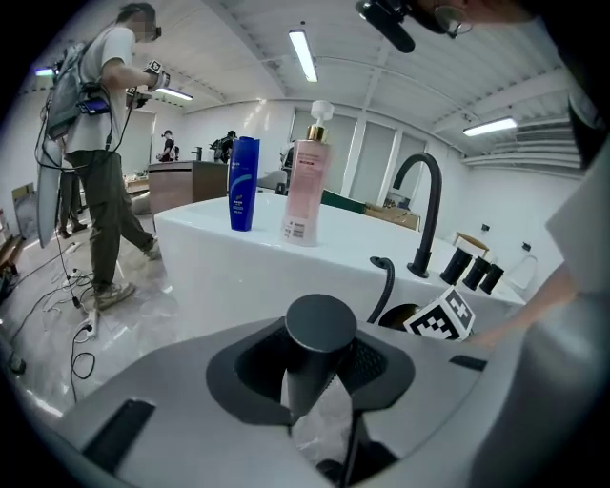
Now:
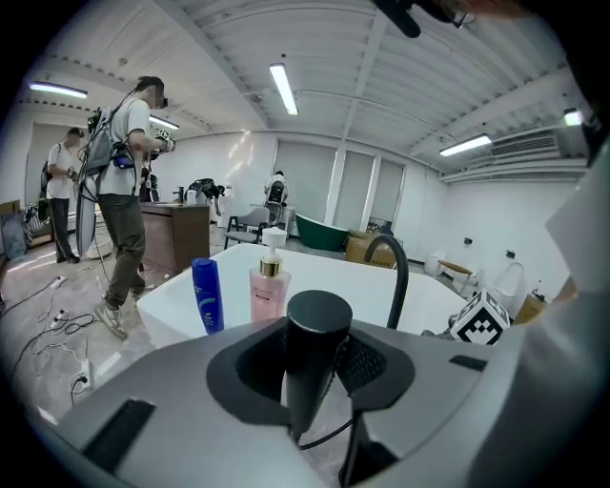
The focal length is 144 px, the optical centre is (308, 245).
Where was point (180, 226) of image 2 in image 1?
[199, 181]
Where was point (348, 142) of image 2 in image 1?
[368, 113]
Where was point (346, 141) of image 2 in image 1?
[367, 112]
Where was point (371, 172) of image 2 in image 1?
[391, 146]
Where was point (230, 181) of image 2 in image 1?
hidden
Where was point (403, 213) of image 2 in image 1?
[422, 192]
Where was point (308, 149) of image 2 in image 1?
hidden
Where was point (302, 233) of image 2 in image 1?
hidden
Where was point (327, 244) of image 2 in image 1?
hidden
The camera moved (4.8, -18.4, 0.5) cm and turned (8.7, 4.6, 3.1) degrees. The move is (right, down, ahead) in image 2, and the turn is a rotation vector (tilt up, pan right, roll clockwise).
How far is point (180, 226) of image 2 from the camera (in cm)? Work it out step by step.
In image 1: (199, 181)
Lens distortion: too large to triangulate
Depth by eye ≈ 94.0 cm
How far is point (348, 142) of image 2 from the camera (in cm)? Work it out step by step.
In image 1: (368, 113)
Lens distortion: too large to triangulate
Depth by eye ≈ 307.7 cm
